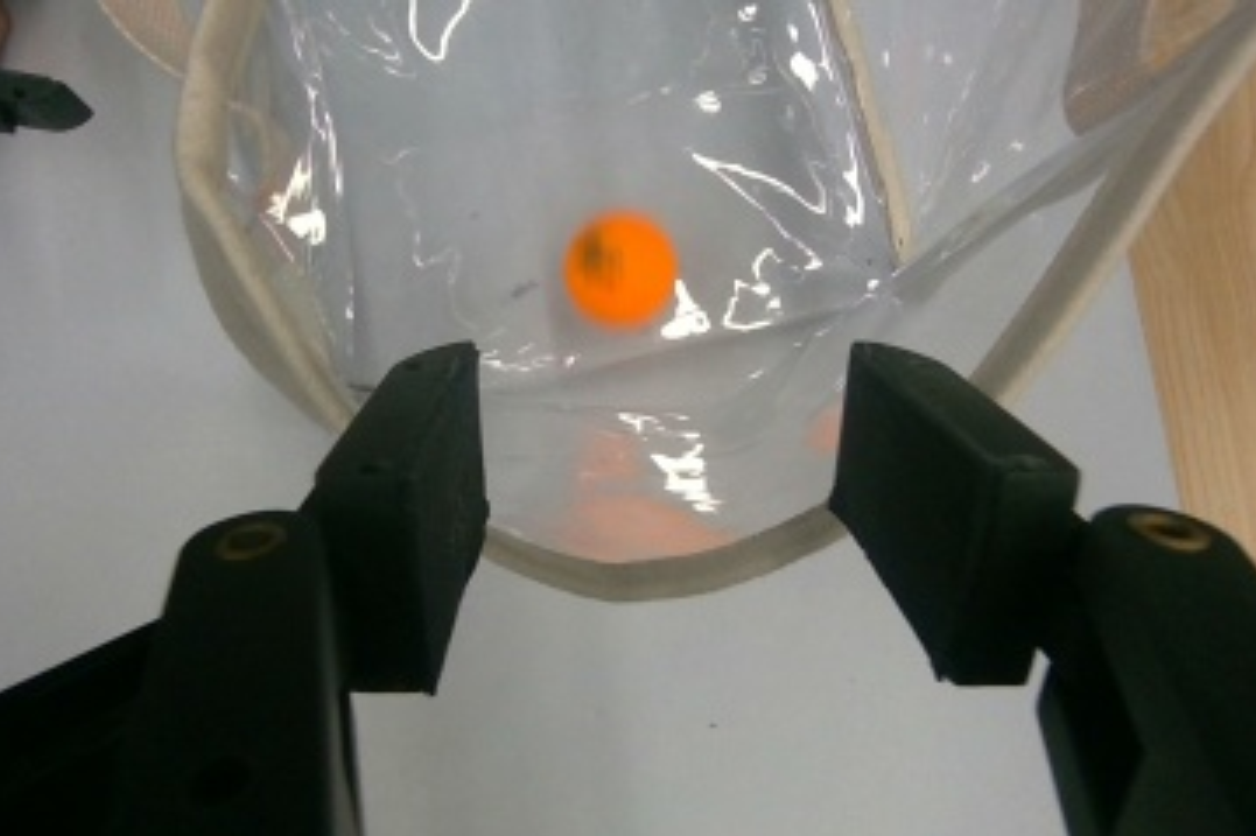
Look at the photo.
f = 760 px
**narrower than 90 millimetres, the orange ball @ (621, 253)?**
yes

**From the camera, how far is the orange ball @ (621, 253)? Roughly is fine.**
Close to 0.31 metres.

